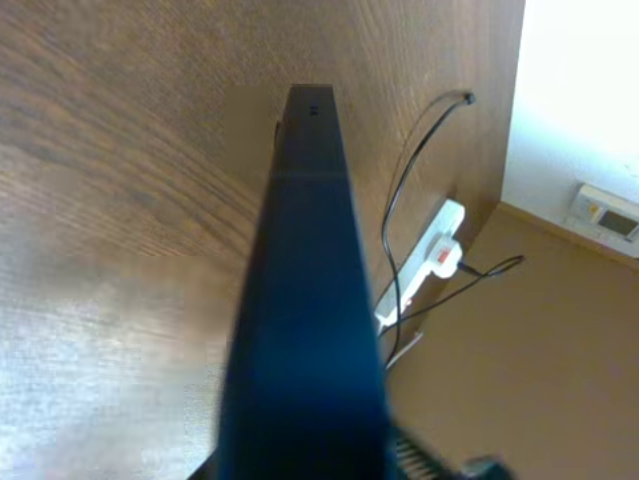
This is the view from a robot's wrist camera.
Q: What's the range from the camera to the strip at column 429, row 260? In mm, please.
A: 619 mm.
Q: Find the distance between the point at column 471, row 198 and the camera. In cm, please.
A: 77.9 cm.
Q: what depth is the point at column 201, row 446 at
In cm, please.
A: 39.8 cm.
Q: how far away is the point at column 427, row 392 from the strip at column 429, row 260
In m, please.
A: 0.447 m.
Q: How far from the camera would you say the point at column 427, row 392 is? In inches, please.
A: 37.0 in.
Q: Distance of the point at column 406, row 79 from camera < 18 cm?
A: No.
